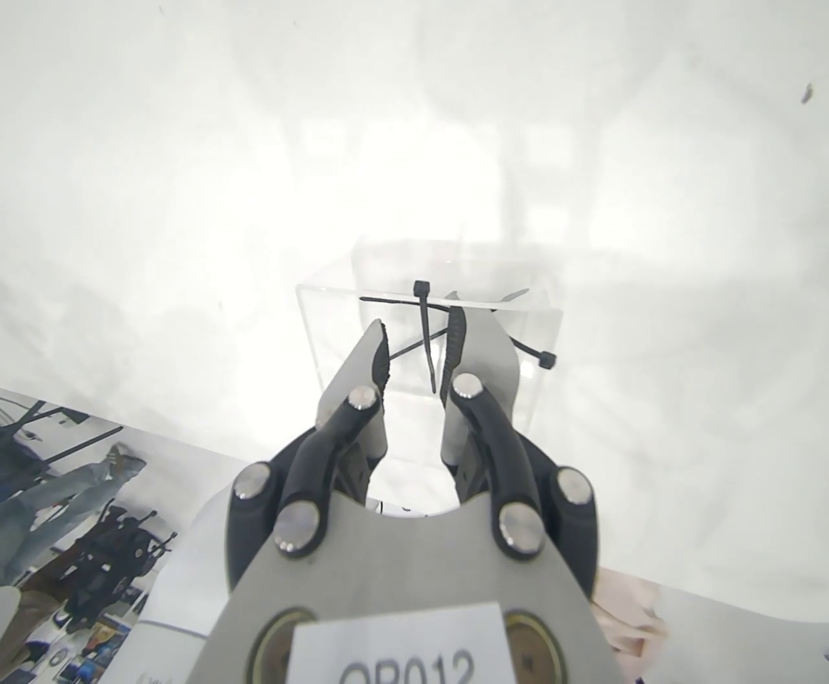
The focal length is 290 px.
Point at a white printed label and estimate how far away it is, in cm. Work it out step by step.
Position in the image: (400, 649)
Edge pixels: (291, 643), (506, 643)
Apparent size = 506 − 291 = 215 px
Actual size ≈ 3.5 cm
Depth = focal length × actual size / apparent size = 290 × 3.5 / 215 = 4.7 cm
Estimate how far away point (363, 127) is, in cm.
10.8
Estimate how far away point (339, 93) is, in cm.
10.4
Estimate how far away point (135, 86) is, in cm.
11.9
